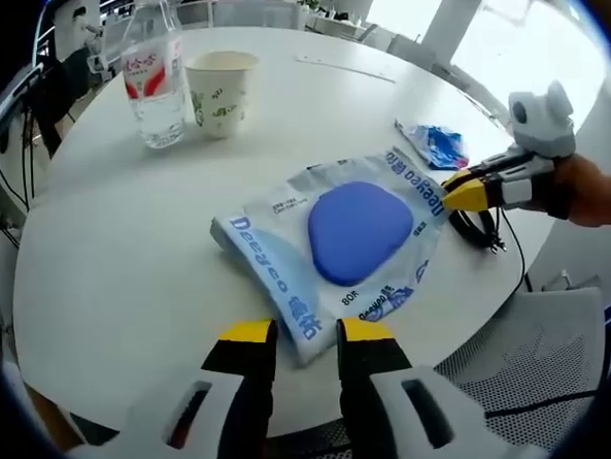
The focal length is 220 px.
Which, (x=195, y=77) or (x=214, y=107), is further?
(x=214, y=107)

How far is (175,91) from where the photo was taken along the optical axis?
0.467 ft

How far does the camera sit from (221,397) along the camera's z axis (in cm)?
4.7

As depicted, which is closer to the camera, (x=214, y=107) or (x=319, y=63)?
(x=214, y=107)

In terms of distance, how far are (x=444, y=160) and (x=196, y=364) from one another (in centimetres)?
39.4

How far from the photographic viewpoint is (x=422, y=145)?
0.267 metres

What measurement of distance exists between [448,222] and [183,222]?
10.73 inches

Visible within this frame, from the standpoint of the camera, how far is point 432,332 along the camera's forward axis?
0.479ft

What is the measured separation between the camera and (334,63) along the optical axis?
430mm

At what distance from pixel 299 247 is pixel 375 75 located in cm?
55.6

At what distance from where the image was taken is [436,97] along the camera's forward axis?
0.555 metres

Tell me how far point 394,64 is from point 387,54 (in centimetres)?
32.4

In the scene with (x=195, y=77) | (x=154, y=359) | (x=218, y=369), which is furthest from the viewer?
(x=195, y=77)

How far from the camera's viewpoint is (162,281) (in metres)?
0.123

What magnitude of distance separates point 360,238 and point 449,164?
0.252m

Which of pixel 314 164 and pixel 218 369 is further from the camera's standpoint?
pixel 314 164

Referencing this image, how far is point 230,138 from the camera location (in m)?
0.205

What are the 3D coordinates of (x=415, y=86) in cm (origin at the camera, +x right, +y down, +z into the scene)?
(36.8, -47.7, 54.1)

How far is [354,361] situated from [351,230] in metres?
0.106

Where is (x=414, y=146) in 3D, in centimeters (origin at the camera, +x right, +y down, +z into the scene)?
(16.3, -12.3, 27.9)

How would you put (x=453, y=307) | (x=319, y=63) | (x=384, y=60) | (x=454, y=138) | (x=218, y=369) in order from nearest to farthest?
(x=218, y=369) < (x=453, y=307) < (x=454, y=138) < (x=319, y=63) < (x=384, y=60)

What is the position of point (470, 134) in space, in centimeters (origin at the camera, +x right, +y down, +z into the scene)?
(47.6, -27.2, 44.9)

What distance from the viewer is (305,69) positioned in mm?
361
